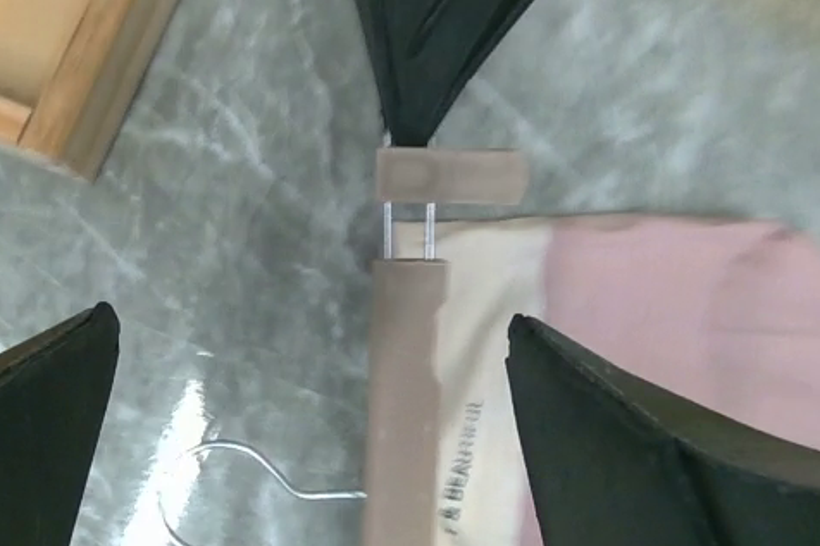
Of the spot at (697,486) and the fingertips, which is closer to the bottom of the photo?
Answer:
The spot at (697,486).
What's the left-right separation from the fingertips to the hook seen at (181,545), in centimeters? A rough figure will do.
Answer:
Left: 7 centimeters.
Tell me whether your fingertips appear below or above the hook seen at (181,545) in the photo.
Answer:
Above.
